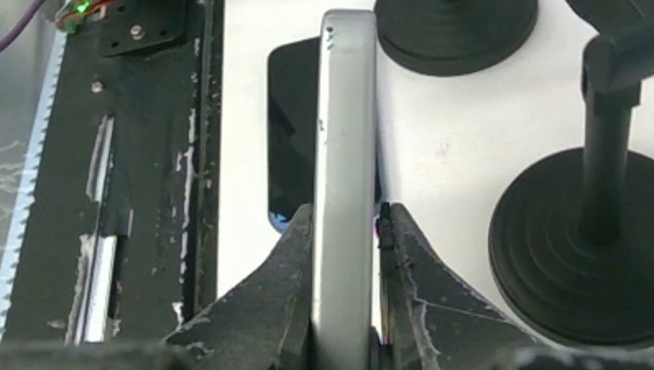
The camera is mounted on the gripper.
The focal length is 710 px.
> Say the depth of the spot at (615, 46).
Close to 182 mm.
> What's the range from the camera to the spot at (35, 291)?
I'd say 447 mm.
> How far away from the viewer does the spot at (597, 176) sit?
301 mm, roughly.
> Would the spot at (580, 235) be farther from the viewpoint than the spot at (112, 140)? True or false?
False.
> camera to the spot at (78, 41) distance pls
Approximately 569 mm.
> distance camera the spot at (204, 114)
Around 495 mm.
